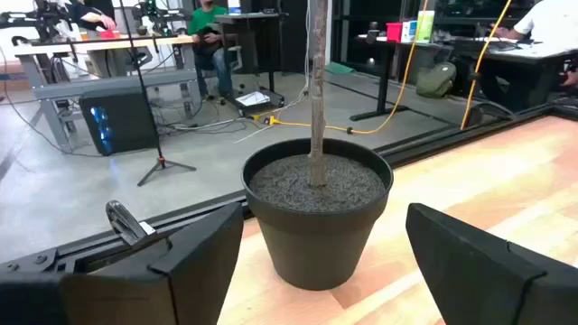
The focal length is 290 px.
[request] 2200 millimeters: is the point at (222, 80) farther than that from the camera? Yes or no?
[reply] yes
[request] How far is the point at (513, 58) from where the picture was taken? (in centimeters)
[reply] 158.4
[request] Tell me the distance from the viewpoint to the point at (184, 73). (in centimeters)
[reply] 274.1
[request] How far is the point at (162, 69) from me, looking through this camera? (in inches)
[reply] 112.1
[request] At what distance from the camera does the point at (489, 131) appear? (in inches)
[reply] 20.8
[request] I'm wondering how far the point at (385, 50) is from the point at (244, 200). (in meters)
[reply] 2.736
